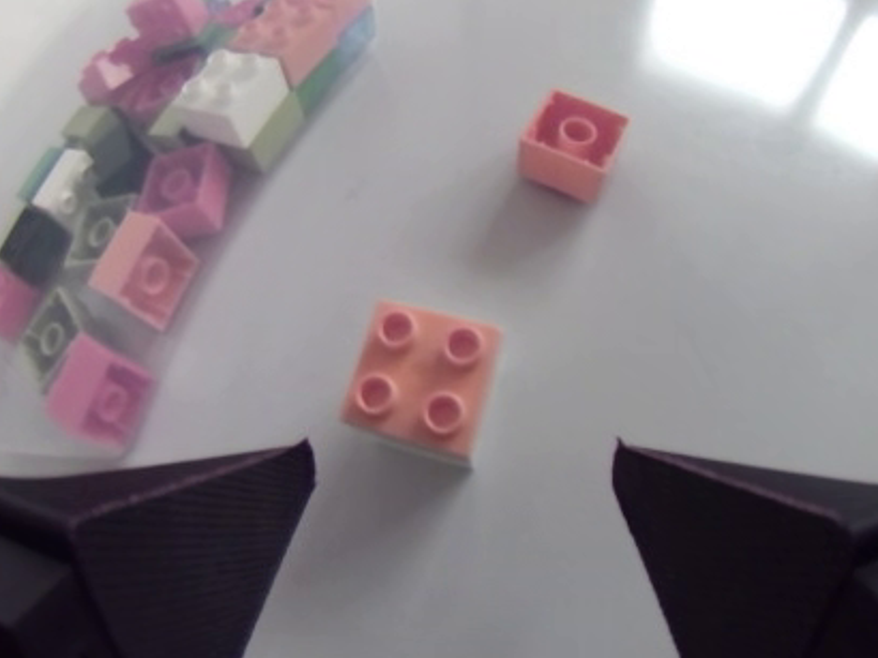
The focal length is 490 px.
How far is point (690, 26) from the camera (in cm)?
21.1
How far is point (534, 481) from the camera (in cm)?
13.8
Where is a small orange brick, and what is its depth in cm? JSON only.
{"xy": [570, 144], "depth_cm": 15.6}
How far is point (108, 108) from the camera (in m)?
0.169
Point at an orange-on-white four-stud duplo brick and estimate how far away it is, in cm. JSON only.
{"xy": [425, 382], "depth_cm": 11.0}
